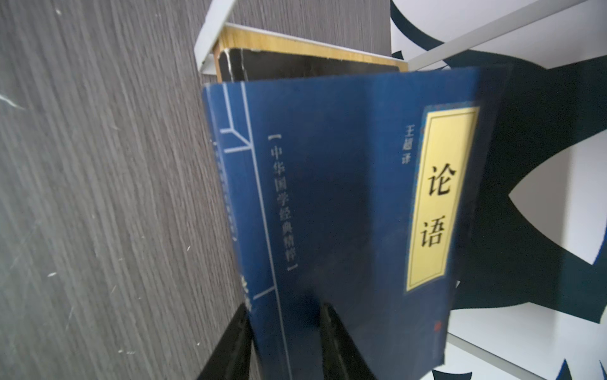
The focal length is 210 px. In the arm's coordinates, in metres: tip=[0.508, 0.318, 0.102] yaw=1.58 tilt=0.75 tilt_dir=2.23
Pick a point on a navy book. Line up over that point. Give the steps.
Navy book: at (344, 197)
Spot straight below the gripper: (287, 314)
Error right in the picture ≈ 0.019 m
Error up in the picture ≈ 0.048 m
Picture right, in the arm's axes = (cos(yaw), sin(yaw)) = (cos(1.58), sin(1.58)) = (-0.009, 1.000)
Picture up, in the arm's axes = (-sin(yaw), cos(yaw)) = (-1.000, -0.009)
Move = error right × picture right + error up × picture up = 0.019 × (-0.009, 1.000) + 0.048 × (-1.000, -0.009) = (-0.048, 0.019) m
New position = tip + move = (0.508, 0.318) + (-0.048, 0.019) = (0.460, 0.337) m
Length of the move = √((-0.048)² + 0.019²) = 0.052 m
Lined up before the move (within 0.02 m)? 0.052 ≥ 0.02, so no
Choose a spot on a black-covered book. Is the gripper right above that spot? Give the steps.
Black-covered book: at (295, 66)
Spot straight below the gripper: (287, 314)
Error right in the picture ≈ 0.021 m
Error up in the picture ≈ 0.115 m
Picture right, in the arm's axes = (cos(yaw), sin(yaw)) = (cos(1.58), sin(1.58)) = (-0.009, 1.000)
Picture up, in the arm's axes = (-sin(yaw), cos(yaw)) = (-1.000, -0.009)
Move = error right × picture right + error up × picture up = 0.021 × (-0.009, 1.000) + 0.115 × (-1.000, -0.009) = (-0.115, 0.020) m
New position = tip + move = (0.508, 0.318) + (-0.115, 0.020) = (0.393, 0.338) m
Length of the move = √((-0.115)² + 0.020²) = 0.117 m
Lined up (within 0.02 m)? 0.117 ≥ 0.02, so no
